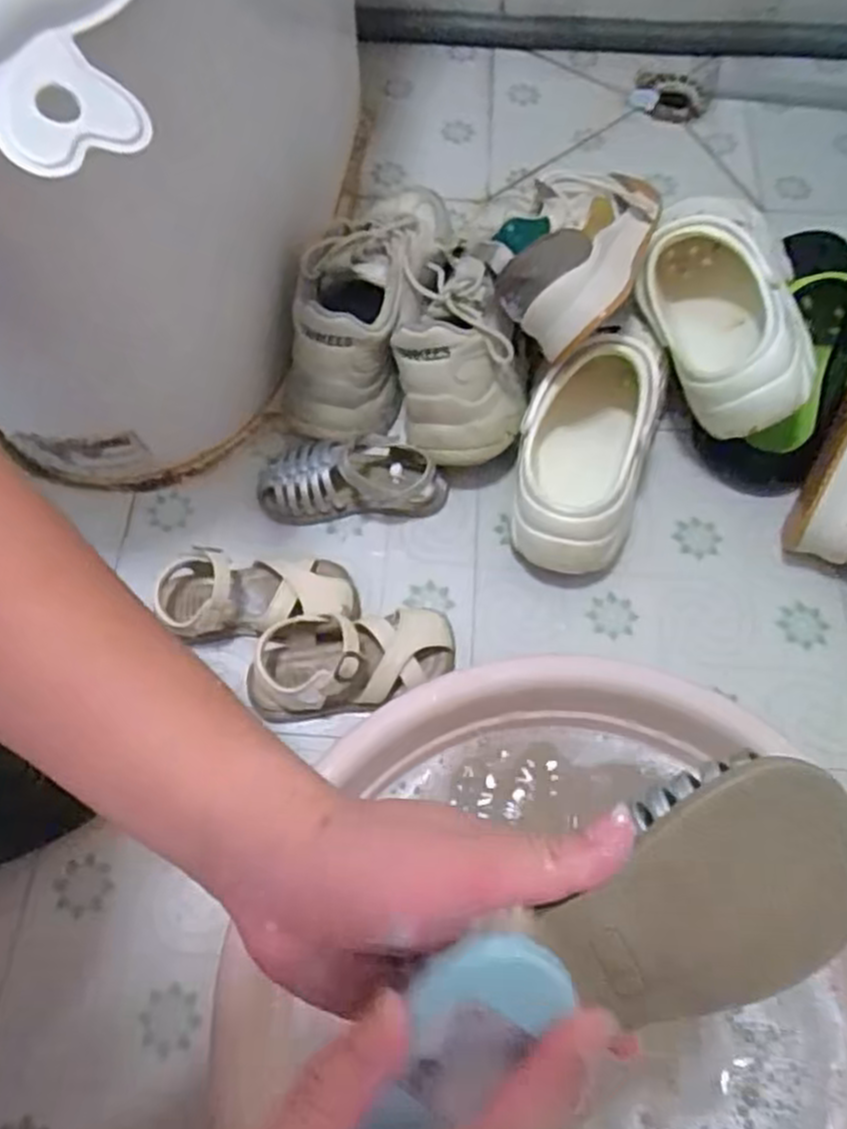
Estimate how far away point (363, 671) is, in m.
0.543
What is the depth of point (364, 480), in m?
0.621
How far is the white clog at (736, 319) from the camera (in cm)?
60.7
